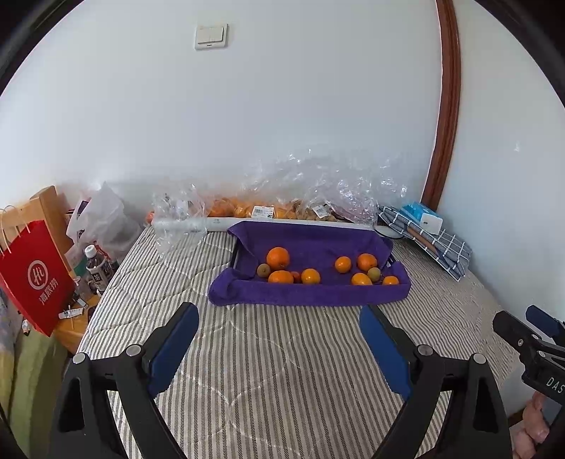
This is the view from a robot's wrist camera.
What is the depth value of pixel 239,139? Roughly 57.7 cm.
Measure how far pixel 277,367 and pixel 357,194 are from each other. Around 48.7 cm.
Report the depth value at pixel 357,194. 57.8 cm from the camera.
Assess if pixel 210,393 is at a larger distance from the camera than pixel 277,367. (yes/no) no
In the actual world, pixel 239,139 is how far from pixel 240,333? Roughly 50.4 cm in a straight line.
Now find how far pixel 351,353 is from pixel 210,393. About 19.4 cm.
